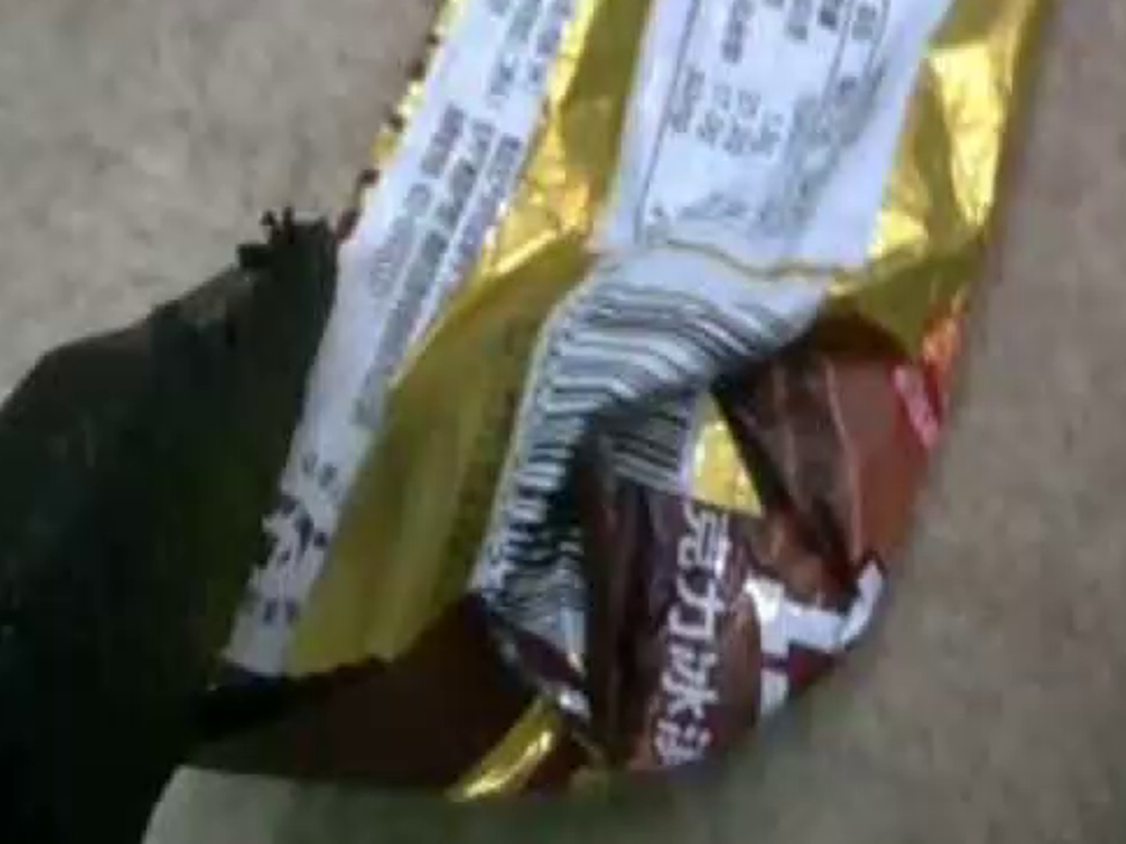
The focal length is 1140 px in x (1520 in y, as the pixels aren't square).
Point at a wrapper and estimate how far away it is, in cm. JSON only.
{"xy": [661, 247], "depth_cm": 11.3}
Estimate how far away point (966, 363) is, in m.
0.122
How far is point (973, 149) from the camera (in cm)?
12.1
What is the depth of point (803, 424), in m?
0.112
